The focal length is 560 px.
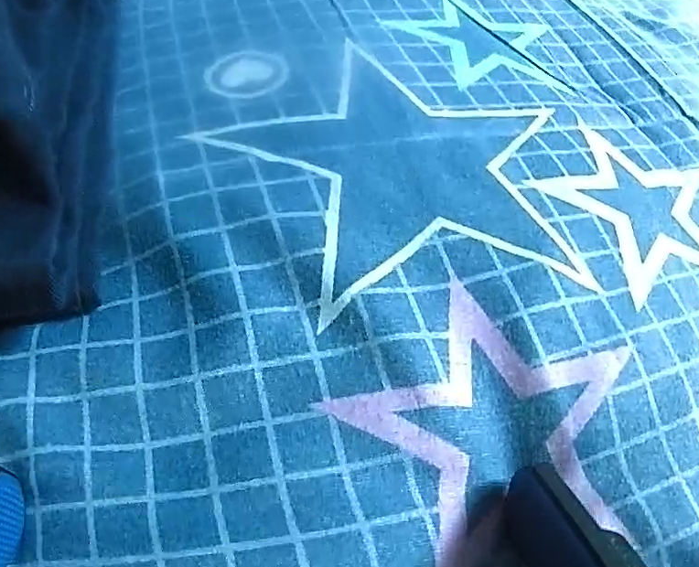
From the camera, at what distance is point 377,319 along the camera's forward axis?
13.3 cm

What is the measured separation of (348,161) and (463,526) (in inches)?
4.14

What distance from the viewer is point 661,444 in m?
0.12

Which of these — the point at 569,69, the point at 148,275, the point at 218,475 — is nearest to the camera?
the point at 218,475

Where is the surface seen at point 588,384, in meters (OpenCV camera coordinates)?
(0.061, 0.024, 0.131)

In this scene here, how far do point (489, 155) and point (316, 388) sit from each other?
0.10 m

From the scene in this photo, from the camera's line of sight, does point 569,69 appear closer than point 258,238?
No

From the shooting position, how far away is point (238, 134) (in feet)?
0.54

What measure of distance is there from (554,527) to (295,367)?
0.212 feet

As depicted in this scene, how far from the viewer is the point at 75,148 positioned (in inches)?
5.59

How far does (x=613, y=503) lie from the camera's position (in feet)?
0.37

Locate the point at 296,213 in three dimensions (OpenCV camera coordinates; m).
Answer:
(-0.014, -0.019, 0.149)

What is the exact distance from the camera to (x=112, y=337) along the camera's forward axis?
12.1cm

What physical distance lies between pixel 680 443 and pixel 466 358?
0.211ft

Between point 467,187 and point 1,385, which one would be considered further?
point 467,187

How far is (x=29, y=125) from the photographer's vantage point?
0.417 ft

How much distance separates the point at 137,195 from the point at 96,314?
40 mm

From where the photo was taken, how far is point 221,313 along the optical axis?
0.13 m

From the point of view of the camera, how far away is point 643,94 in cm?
21.5

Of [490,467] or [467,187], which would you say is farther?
[467,187]

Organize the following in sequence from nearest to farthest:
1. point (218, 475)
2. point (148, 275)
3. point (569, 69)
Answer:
point (218, 475) → point (148, 275) → point (569, 69)

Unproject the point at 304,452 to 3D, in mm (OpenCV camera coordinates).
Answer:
(-9, 35, 112)
